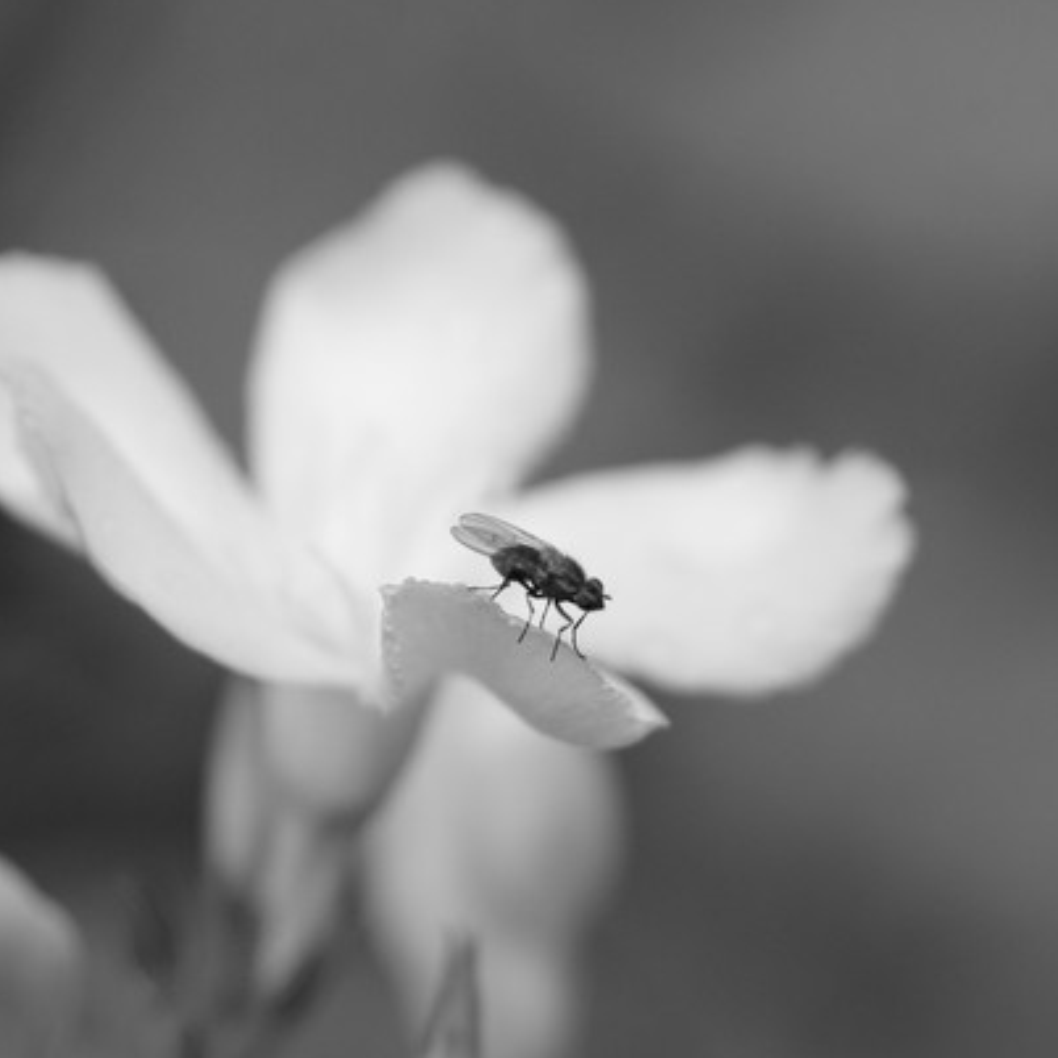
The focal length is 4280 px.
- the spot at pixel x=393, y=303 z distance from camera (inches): 7.3
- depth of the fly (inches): 6.6
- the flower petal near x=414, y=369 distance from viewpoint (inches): 7.2
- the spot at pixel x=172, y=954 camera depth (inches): 7.3
